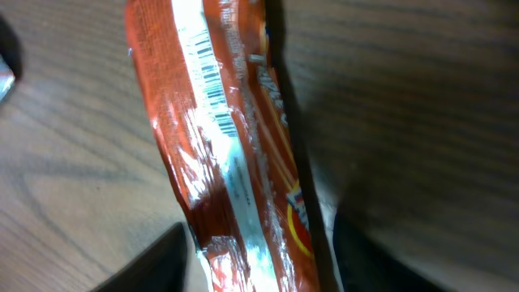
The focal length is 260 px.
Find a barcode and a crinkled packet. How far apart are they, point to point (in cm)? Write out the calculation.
Barcode: pixel (203, 60), depth ≈ 7.3 cm
Crinkled packet: pixel (199, 40), depth ≈ 7.2 cm
Gap across the image ≈ 0.5 cm
Depth gap = 7.3 − 7.2 = 0.1 cm
Distance = √(gap across the image² + depth gap²) = √(0.5² + 0.1²) = 0.5 cm
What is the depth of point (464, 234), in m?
0.080
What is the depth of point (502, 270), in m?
0.079
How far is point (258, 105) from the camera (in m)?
0.074
